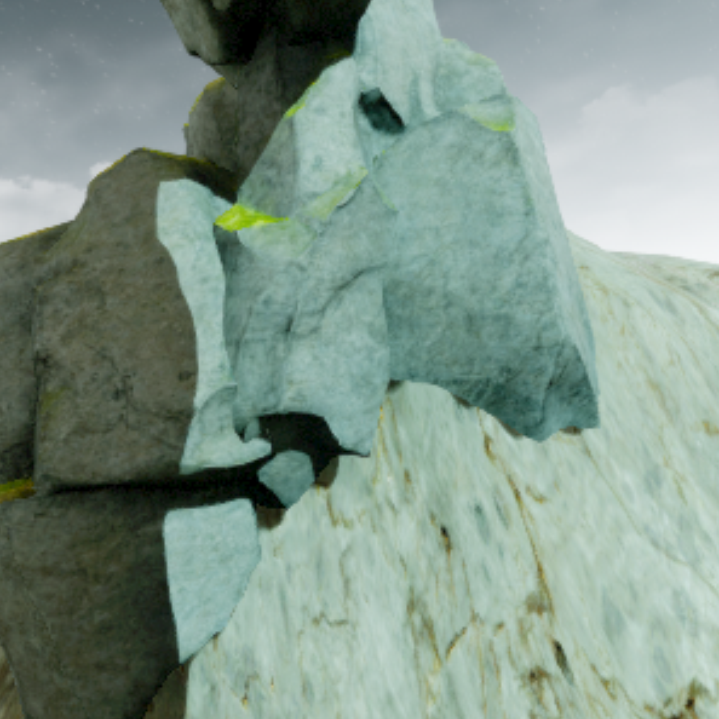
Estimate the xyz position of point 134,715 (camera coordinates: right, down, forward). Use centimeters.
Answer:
(-403, 620, 1396)

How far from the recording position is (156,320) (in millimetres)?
14059

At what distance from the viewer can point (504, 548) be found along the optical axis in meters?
14.4

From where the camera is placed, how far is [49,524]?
13569 millimetres

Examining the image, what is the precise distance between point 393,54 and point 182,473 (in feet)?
29.8

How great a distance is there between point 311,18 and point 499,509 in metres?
9.50

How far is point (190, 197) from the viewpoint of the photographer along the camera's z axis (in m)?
14.6

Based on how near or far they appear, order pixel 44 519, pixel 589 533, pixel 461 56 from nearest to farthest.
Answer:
1. pixel 44 519
2. pixel 589 533
3. pixel 461 56

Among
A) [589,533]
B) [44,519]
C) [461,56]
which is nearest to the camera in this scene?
[44,519]

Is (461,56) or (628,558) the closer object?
(628,558)

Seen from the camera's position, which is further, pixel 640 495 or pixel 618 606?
pixel 640 495

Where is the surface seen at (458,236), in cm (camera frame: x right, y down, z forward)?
(175, -231, 1448)

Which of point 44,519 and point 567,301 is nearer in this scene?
point 44,519

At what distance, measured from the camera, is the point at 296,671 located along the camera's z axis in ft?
47.2

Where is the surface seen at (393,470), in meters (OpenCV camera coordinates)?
(0.53, 1.99, 14.91)

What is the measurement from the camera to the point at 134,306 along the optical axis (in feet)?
46.4

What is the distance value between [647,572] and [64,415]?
415 inches

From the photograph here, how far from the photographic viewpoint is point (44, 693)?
45.3ft

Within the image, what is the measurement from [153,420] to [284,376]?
2466 mm

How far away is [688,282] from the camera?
19207mm

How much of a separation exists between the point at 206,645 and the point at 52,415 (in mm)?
5119

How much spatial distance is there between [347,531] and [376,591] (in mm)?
1145

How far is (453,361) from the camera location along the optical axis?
1488 cm
